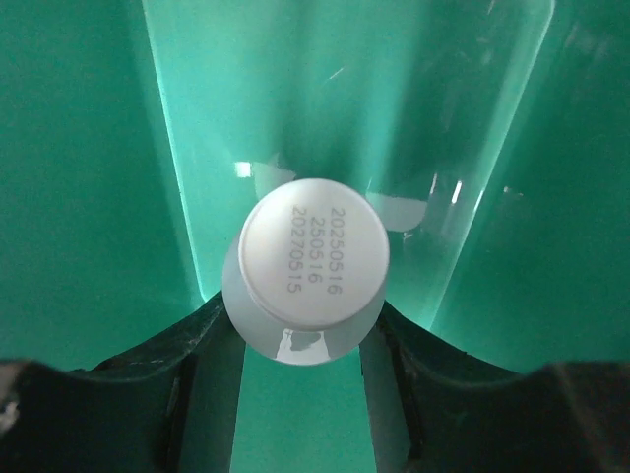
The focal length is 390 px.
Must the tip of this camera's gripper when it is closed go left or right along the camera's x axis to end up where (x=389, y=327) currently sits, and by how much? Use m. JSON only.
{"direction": "right", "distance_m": 0.022}

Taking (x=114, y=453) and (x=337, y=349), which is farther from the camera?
(x=337, y=349)

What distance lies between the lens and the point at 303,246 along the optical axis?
0.090 meters

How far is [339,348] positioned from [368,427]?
0.408ft

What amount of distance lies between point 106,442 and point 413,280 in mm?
174

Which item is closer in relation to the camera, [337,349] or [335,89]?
[337,349]

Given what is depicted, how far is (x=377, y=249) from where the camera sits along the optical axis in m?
0.089

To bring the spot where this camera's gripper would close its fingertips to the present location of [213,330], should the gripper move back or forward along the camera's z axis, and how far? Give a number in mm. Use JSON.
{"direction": "back", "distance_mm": 54}

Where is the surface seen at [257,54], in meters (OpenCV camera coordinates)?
(-0.019, -0.070, 0.146)

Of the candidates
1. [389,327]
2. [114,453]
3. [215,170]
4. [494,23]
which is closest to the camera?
[114,453]

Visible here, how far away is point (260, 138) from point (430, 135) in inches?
2.80

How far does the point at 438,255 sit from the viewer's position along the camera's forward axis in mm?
191

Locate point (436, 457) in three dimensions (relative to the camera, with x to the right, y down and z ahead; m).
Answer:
(0.022, 0.037, 0.065)

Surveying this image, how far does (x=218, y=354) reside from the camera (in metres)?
0.097

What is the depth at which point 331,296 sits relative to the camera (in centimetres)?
8.6

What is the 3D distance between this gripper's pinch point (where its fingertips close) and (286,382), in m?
0.087

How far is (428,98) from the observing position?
0.473 ft

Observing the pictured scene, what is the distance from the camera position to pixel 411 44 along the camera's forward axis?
0.134m

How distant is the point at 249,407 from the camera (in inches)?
7.77

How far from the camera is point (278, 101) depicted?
0.513 feet

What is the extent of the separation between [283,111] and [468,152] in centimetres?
7.6

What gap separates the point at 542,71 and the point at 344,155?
7.7 cm

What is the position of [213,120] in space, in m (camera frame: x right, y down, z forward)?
(-0.041, -0.051, 0.167)

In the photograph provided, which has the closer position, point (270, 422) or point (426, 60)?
point (426, 60)

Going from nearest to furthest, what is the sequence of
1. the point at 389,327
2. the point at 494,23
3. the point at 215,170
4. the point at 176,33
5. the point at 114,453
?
1. the point at 114,453
2. the point at 389,327
3. the point at 494,23
4. the point at 176,33
5. the point at 215,170

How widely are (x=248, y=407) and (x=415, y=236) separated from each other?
0.396ft

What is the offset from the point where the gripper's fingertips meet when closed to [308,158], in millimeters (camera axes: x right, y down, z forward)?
(2, -54, 21)
